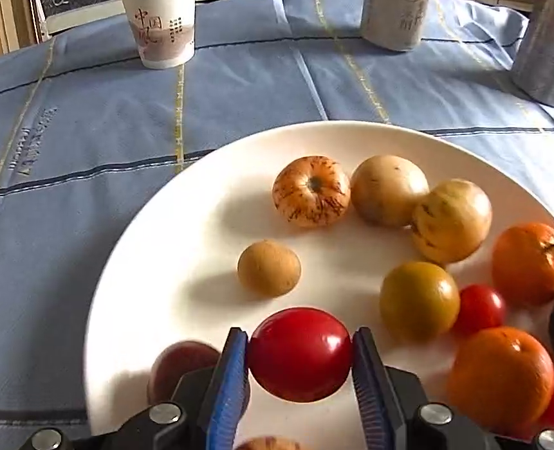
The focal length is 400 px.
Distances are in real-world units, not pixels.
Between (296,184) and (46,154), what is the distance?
206mm

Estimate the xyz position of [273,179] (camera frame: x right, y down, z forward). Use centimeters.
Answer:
(-0.2, -2.6, 22.3)

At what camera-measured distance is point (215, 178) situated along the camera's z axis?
0.21 m

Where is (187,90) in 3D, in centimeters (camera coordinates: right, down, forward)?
(-7.6, -11.4, 31.5)

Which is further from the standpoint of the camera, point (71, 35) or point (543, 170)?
point (71, 35)

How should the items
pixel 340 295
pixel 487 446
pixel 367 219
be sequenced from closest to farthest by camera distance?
1. pixel 487 446
2. pixel 340 295
3. pixel 367 219

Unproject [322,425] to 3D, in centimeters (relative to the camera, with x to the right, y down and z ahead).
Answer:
(1.9, 8.5, 15.2)

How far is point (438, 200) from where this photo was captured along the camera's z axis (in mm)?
180

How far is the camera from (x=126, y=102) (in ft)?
1.00

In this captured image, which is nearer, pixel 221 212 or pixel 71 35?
pixel 221 212

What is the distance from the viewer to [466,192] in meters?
0.18

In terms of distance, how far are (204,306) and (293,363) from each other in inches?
3.30

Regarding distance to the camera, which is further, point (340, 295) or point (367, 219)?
point (367, 219)

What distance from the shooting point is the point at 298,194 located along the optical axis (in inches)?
7.73

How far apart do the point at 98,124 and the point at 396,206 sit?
23.5 centimetres

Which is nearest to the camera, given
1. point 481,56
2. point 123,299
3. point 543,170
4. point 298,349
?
point 298,349

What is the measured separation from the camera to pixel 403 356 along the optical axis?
0.559 feet

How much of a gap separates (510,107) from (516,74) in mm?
60

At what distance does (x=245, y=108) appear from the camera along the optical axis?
11.69 inches

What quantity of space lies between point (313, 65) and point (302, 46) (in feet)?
0.14

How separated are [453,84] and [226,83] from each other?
210 millimetres

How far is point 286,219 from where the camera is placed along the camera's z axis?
20.6 centimetres

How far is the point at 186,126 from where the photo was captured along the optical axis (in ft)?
0.93
